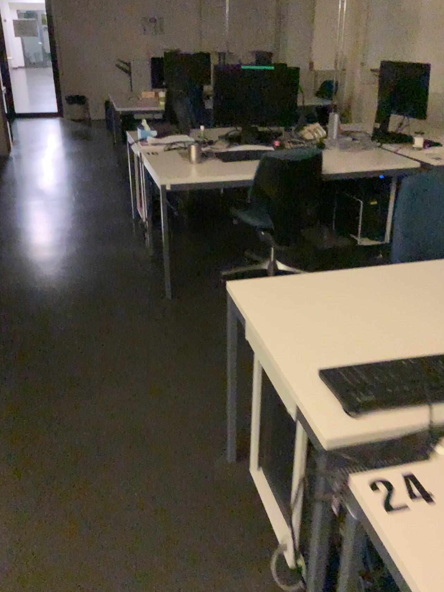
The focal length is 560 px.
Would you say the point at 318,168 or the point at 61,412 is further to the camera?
the point at 318,168

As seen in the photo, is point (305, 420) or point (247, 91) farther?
point (247, 91)

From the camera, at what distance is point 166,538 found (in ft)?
5.82

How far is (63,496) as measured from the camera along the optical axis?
1941 millimetres

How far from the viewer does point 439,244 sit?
2029 mm

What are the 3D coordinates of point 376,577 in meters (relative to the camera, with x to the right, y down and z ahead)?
(0.39, 0.72, 1.43)

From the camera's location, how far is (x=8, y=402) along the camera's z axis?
244 centimetres

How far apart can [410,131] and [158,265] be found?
7.69 feet

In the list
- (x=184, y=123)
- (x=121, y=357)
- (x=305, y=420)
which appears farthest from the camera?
(x=184, y=123)

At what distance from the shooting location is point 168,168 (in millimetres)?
3384

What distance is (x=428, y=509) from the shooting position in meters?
0.93

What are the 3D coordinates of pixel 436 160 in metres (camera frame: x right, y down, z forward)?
(1.42, -0.90, 3.71)

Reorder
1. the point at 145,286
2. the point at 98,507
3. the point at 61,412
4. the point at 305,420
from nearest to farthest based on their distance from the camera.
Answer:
1. the point at 305,420
2. the point at 98,507
3. the point at 61,412
4. the point at 145,286

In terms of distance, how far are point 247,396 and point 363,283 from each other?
3.09ft

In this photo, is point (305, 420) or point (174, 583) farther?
point (174, 583)

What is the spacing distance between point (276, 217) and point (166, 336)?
93 centimetres

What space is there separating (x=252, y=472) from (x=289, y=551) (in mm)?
258

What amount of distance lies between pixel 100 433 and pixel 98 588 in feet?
2.30

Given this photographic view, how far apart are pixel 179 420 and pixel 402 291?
1.09 metres

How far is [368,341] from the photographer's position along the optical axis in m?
1.44

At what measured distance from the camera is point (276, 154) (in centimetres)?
320

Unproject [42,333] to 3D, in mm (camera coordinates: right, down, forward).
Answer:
(-952, 200, 3011)

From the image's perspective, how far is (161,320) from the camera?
3140 mm
